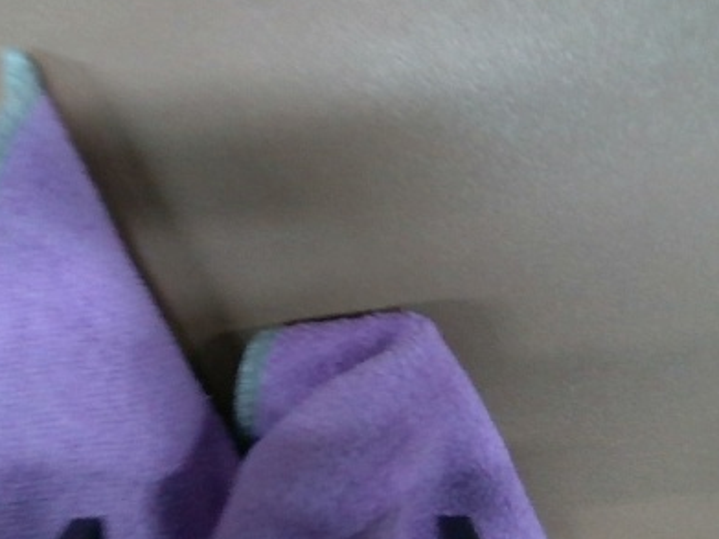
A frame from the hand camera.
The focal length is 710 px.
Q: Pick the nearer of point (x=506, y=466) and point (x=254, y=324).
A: Point (x=506, y=466).
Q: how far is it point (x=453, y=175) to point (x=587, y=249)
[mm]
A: About 38 mm.
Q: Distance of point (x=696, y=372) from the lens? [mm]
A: About 185 mm.
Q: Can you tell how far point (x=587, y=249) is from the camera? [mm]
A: About 179 mm.
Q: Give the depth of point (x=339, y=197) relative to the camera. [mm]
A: About 176 mm.
